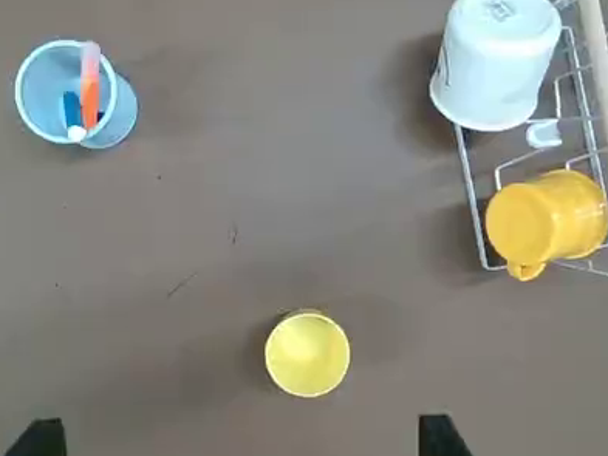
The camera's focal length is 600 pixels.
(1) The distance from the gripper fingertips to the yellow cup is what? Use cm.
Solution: 43.4 cm
